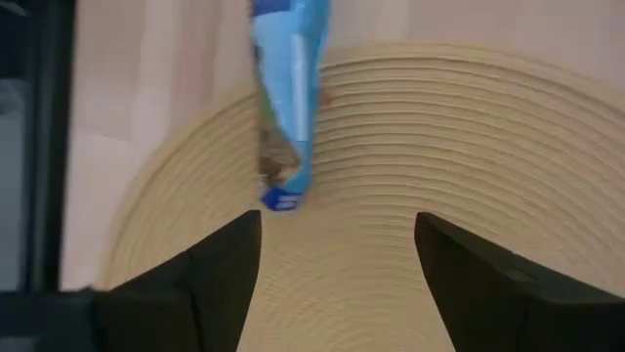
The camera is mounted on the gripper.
Q1. how far left or right do the fingers have to go to be in line with the blue bar seen at [286, 108]
In inches, please. Positive means left.
A1. 0.9

Q2. Along the tool's up/down axis, how far is the blue bar seen at [286, 108] from the gripper's pointing line? In inches, please. Positive means down.
A2. -1.4

Q3. Compute the distance along the gripper's forward axis from the finger tips to the blue bar seen at [286, 108]. In inches, please.
A3. 1.6

